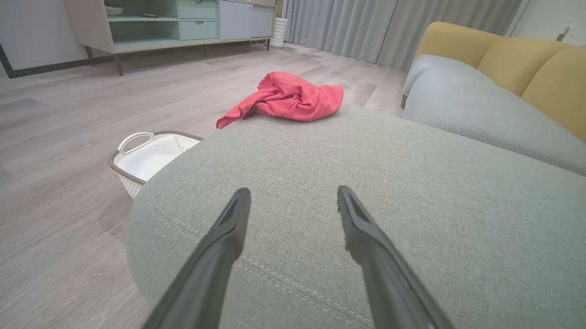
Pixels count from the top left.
Next, the distance between pixel column 155, row 60 and pixel column 420, row 189. I need it in metres. No need to be exact.
Answer: 2.3 m
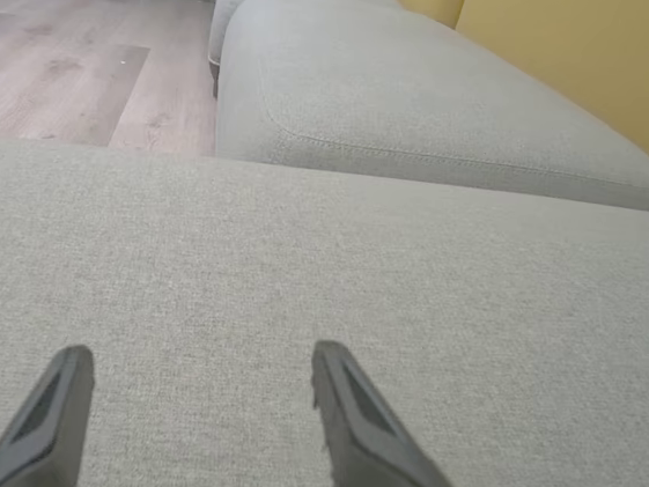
Next, the distance between pixel column 234, row 157 and pixel column 153, row 314. I need it in metres. No need to be exact.
Answer: 0.5 m
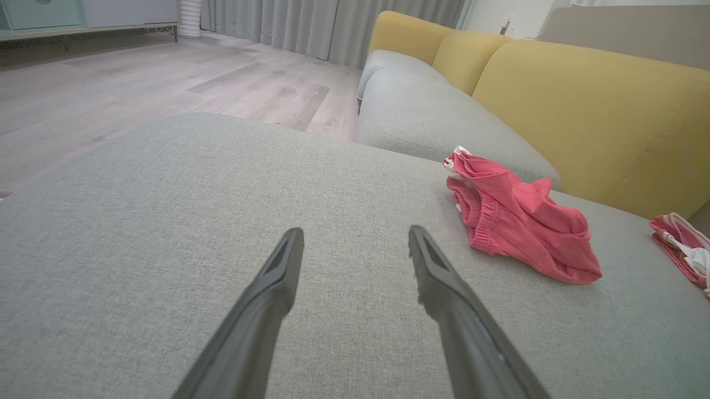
Next, the distance between pixel column 310, row 216 and pixel column 302, row 72. I need it in metres. No need to be exact.
Answer: 2.7 m
